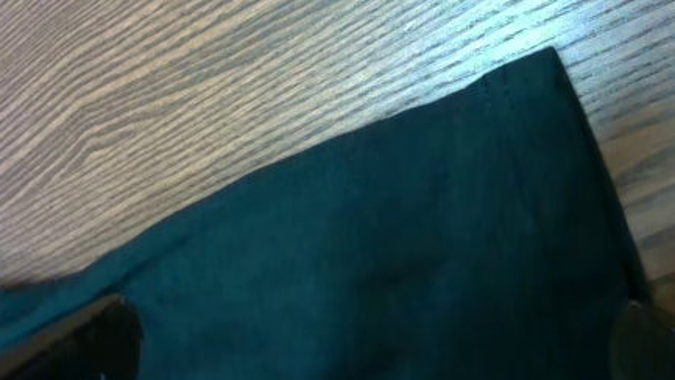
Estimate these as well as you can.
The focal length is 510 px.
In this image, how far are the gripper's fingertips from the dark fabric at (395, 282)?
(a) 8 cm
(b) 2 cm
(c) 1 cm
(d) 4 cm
a
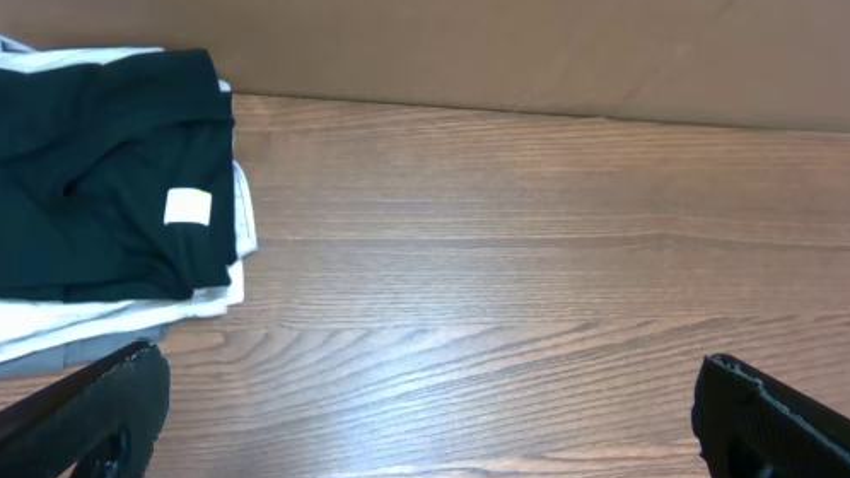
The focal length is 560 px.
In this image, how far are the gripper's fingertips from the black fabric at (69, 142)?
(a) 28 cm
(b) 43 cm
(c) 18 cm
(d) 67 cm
b
